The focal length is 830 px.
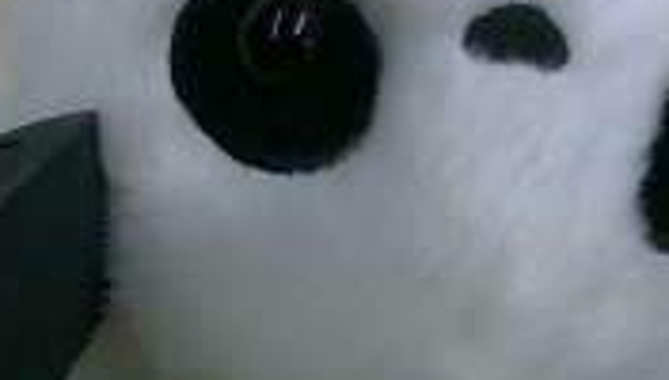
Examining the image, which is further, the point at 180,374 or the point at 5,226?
the point at 180,374

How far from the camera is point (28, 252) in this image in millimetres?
72

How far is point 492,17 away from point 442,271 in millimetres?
24

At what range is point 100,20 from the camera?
0.285 feet

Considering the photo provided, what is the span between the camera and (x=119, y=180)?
8.8 centimetres

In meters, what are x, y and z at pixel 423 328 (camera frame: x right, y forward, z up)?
(0.009, 0.079, -0.013)

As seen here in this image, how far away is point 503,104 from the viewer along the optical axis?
0.076m

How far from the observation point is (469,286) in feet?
0.253

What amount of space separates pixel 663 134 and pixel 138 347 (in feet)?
0.190

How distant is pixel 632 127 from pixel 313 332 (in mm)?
37

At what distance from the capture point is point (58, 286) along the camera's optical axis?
78 mm

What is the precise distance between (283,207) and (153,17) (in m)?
0.024

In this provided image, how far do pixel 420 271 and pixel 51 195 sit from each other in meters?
0.034

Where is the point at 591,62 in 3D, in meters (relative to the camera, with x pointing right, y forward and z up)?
(0.024, 0.076, 0.012)

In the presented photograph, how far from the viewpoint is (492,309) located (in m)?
0.077

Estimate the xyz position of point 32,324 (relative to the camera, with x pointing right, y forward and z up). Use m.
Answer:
(-0.025, 0.074, -0.011)

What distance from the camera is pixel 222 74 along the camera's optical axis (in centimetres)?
8.5

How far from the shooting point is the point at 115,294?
89 millimetres
